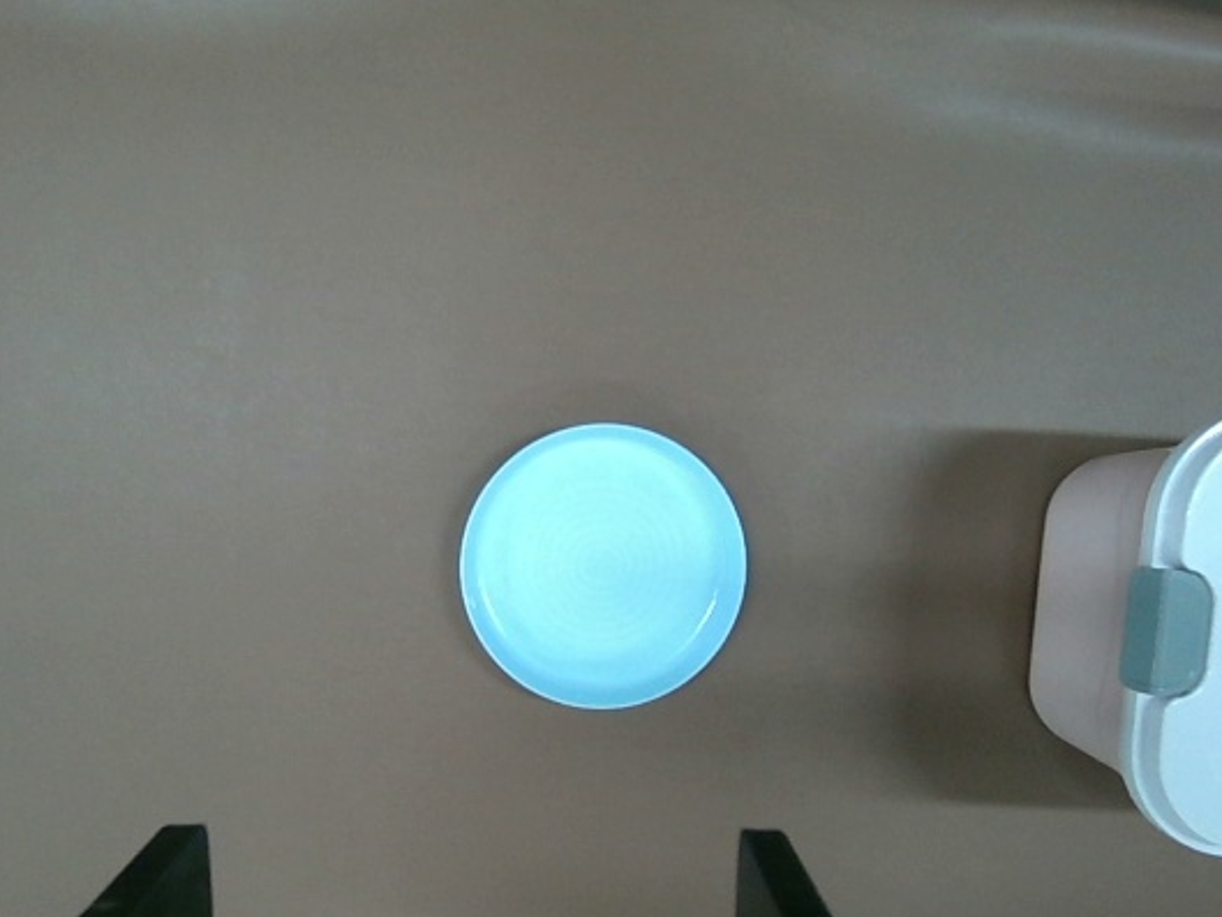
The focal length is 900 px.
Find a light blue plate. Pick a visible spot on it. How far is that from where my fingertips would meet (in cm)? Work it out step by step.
Where the fingertips would meet: pixel (473, 879), depth ≈ 16.4 cm
Light blue plate: pixel (604, 567), depth ≈ 59.5 cm
Ahead = object depth − fingertip depth = 59.5 − 16.4 = 43.1 cm
Right of the fingertips ≈ 6.0 cm
Down from the fingertips ≈ -4.5 cm
Total distance = √(ahead² + right² + down²) = √(43.1² + 6.0² + (-4.5)²) = 43.7 cm
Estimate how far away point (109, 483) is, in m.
0.585
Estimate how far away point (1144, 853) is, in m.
0.627
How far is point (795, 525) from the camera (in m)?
0.602
